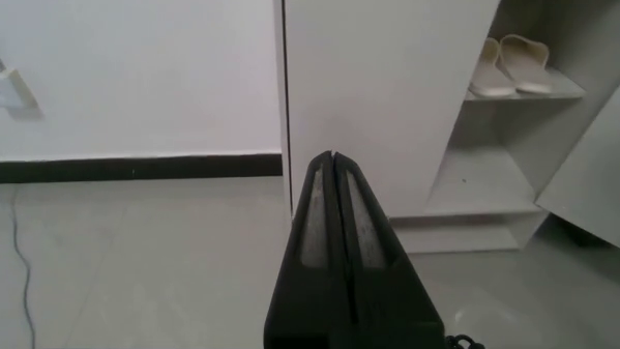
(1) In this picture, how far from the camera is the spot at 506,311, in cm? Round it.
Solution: 71 cm
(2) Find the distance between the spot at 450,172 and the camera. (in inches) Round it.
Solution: 30 in
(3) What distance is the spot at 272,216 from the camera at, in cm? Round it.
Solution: 86 cm
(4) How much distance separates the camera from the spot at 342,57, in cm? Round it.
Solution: 44 cm
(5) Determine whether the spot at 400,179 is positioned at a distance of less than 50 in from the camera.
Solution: yes
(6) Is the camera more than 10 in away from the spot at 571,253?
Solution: yes
